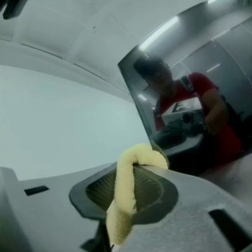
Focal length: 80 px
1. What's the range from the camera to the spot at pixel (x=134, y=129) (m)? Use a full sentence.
Measured from the camera, the spot at pixel (x=134, y=129) is 2.44 metres away.
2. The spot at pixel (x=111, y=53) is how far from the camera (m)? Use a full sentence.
The z-distance from the camera to the spot at pixel (x=111, y=53) is 1.87 metres.
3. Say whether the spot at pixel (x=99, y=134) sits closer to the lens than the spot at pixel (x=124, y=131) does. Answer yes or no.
yes
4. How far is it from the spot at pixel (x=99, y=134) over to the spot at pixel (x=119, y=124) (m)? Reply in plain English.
Straight-line distance, the spot at pixel (x=99, y=134) to the spot at pixel (x=119, y=124): 0.66 metres.
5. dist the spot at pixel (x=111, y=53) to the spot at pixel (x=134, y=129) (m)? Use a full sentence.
The distance separating the spot at pixel (x=111, y=53) and the spot at pixel (x=134, y=129) is roughly 2.35 metres.
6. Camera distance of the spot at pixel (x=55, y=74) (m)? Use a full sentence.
The spot at pixel (x=55, y=74) has a depth from the camera of 1.33 metres.
